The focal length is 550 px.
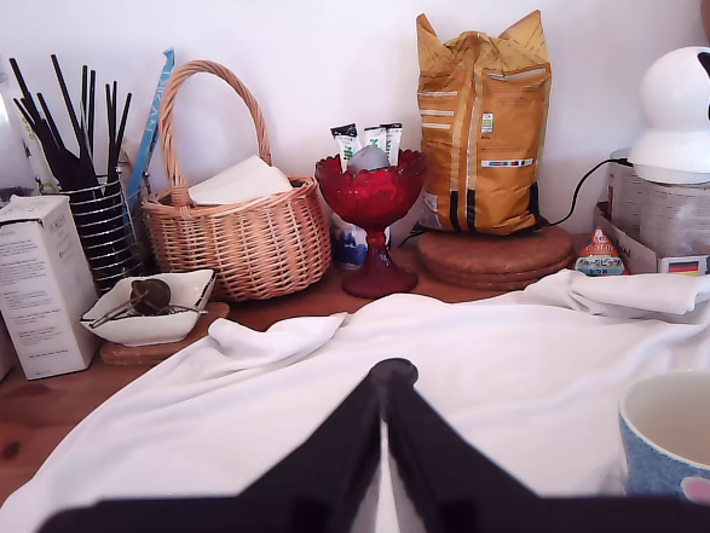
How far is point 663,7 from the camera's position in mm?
629

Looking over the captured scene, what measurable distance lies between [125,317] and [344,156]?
0.890 feet

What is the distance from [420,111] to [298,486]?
618mm

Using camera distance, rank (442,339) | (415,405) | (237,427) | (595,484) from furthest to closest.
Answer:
1. (442,339)
2. (237,427)
3. (595,484)
4. (415,405)

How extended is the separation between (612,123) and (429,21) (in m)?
0.26

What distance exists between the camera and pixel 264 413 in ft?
1.34

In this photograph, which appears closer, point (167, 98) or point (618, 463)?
point (618, 463)

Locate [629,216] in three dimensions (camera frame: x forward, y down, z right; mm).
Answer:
(601, -55, 301)

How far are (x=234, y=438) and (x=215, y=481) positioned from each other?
0.04m

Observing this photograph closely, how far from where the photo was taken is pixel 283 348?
18.35 inches

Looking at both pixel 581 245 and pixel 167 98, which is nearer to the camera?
pixel 167 98

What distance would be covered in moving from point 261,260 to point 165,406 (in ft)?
0.66

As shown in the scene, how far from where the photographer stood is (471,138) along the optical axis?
0.63 metres

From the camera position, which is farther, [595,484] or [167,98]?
[167,98]

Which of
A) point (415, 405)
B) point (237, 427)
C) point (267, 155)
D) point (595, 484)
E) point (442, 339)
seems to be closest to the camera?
point (415, 405)

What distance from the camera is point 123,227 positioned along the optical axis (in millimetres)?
577

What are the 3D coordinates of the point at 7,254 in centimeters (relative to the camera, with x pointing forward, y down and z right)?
(45.1, -1.0, -28.3)

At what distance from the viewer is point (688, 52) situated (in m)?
0.50

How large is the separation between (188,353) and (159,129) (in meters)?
0.22

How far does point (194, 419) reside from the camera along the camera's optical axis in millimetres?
401

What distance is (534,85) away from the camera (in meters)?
0.59

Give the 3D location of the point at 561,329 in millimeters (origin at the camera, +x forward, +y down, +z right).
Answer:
(491, 56, 186)

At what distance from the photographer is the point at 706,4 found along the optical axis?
1.971 ft
